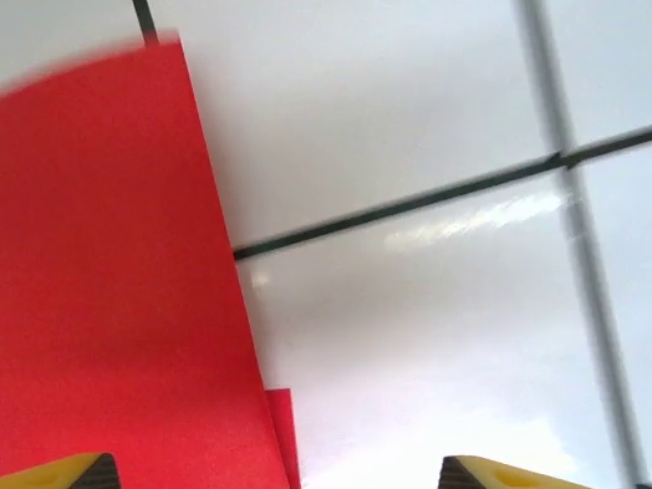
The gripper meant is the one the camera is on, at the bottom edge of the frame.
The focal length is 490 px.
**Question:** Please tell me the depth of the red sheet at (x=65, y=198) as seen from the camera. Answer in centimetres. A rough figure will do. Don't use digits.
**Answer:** Fourteen centimetres

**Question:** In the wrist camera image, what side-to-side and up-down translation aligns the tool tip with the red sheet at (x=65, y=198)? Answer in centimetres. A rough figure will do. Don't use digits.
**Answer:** Left six centimetres, then up three centimetres

